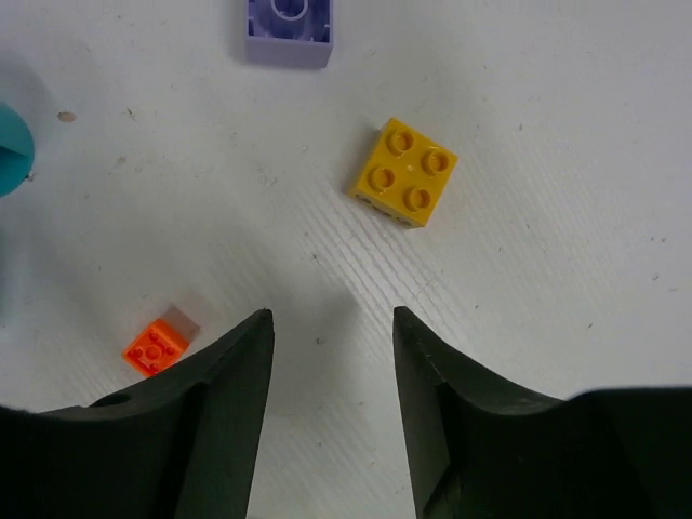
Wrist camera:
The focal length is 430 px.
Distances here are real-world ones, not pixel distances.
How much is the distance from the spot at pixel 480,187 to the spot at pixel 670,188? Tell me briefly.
About 104 mm.
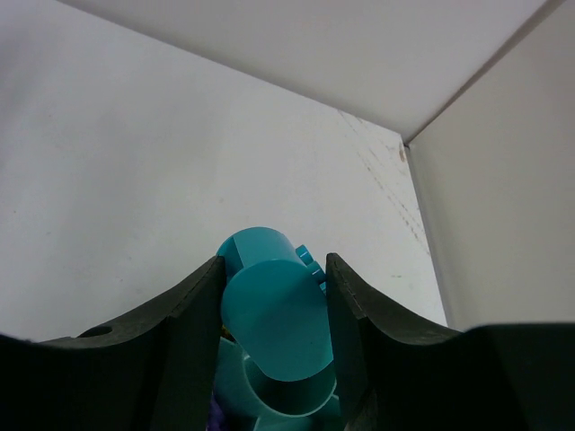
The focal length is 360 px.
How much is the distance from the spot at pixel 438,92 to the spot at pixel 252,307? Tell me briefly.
About 570 mm.
